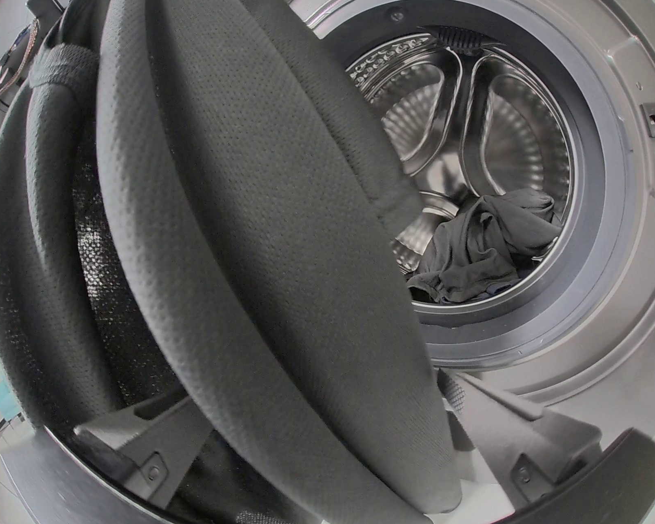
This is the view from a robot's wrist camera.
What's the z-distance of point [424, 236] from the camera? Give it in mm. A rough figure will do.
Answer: 428
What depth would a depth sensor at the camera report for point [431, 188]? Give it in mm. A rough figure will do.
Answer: 366
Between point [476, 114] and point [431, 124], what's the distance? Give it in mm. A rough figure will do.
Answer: 84
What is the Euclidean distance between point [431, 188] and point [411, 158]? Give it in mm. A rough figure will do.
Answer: 69
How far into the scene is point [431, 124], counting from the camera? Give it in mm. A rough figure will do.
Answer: 321
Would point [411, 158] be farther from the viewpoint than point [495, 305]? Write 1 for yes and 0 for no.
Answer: 1
